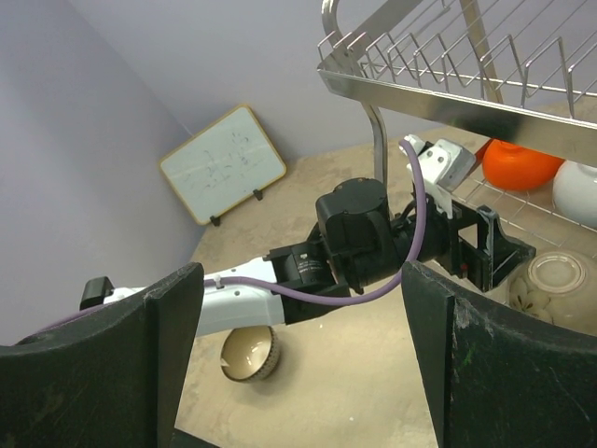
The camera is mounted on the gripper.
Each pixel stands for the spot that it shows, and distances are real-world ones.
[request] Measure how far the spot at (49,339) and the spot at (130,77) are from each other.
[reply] About 41.1 inches apart.
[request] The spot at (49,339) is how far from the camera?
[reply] I'd say 2.9 inches.
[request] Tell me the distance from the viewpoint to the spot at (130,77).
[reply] That's 37.1 inches.
